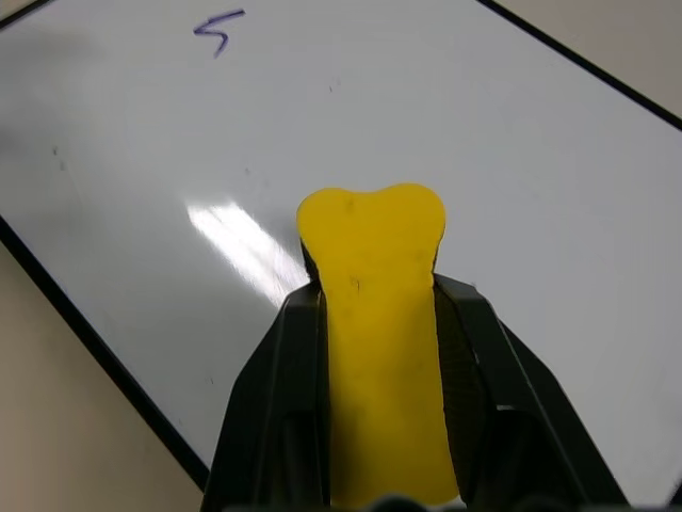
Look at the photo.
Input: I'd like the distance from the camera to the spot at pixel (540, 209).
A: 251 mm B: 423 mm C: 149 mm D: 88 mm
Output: C
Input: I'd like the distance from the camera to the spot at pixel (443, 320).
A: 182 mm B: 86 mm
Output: B
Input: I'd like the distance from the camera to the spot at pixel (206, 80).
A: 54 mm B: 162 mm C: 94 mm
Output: B
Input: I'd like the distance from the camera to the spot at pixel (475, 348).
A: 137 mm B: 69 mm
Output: B
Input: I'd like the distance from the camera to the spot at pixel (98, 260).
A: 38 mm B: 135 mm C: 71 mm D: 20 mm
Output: B
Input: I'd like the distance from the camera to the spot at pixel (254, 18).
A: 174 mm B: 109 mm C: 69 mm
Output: A
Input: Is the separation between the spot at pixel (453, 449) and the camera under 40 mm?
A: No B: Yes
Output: A
